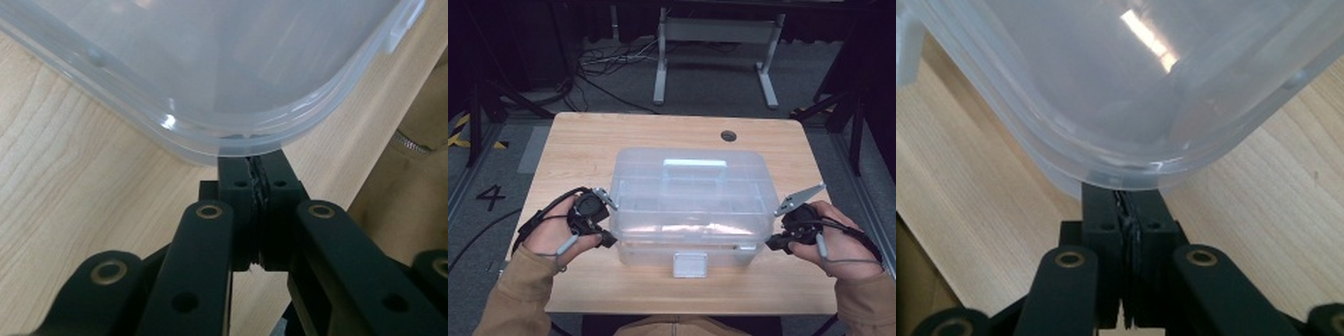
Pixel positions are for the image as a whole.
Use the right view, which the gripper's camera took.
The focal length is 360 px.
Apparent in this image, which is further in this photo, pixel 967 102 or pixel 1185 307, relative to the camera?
pixel 967 102

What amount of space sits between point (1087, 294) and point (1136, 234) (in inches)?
1.01

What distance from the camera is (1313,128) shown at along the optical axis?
237mm

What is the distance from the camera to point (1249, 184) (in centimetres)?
22.9

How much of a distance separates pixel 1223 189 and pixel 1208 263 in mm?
164

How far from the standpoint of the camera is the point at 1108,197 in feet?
0.327

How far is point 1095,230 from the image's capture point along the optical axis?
0.260 feet

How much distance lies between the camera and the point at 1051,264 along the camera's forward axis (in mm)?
68

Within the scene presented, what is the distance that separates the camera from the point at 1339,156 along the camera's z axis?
235 mm

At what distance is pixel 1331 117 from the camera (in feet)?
0.784

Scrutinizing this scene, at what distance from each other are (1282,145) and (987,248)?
19.6cm

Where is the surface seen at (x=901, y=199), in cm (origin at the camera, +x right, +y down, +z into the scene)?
(-14.0, 2.0, 21.6)

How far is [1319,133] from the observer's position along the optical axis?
237 millimetres

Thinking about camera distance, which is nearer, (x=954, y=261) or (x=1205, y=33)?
(x=954, y=261)

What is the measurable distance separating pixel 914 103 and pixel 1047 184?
0.346 feet

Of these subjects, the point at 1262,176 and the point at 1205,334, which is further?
the point at 1262,176

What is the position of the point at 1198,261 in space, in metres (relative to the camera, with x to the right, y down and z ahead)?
(0.015, 0.018, 0.070)

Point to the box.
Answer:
(1133, 59)
